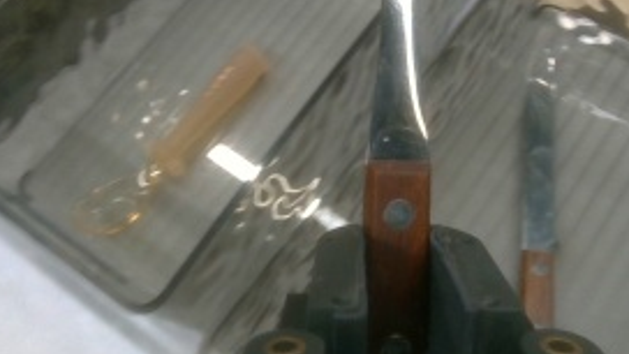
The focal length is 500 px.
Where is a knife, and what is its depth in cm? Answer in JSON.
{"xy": [537, 269], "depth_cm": 23.0}
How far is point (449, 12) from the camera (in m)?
0.201
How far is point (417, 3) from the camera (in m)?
0.087
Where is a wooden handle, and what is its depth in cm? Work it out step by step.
Pixel: (176, 151)
Endpoints: (159, 168), (263, 53)
Size in the image = sqrt((263 - 159)^2 + (168 - 53)^2) = 155 px
Actual size ≈ 8.3 cm
Distance = focal length * actual size / size in the image = 500 * 8.3 / 155 = 26.8 cm
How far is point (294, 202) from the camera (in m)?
0.219
